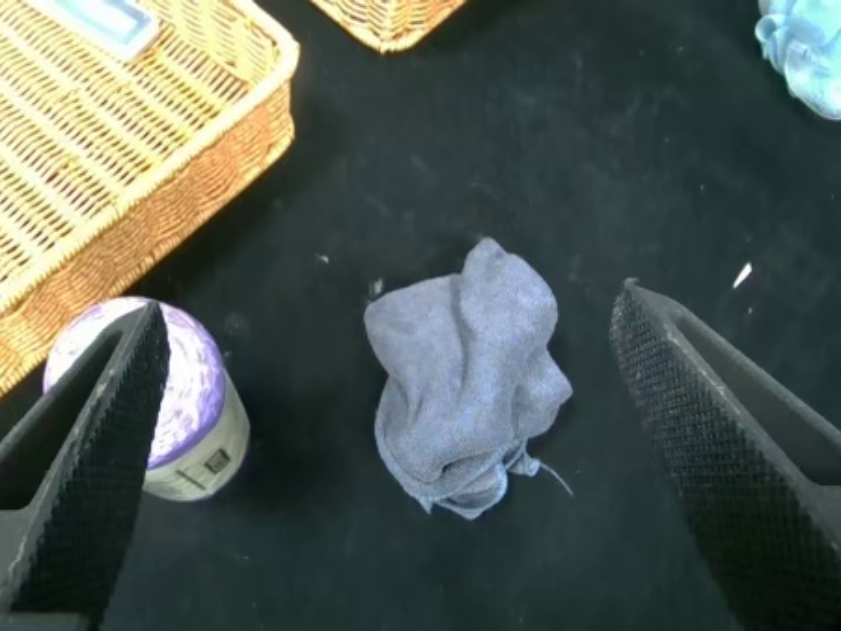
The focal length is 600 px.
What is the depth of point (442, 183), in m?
0.375
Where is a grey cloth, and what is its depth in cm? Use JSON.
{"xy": [478, 391], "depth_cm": 26.9}
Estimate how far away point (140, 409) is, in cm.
10.7
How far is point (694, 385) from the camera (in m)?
0.094
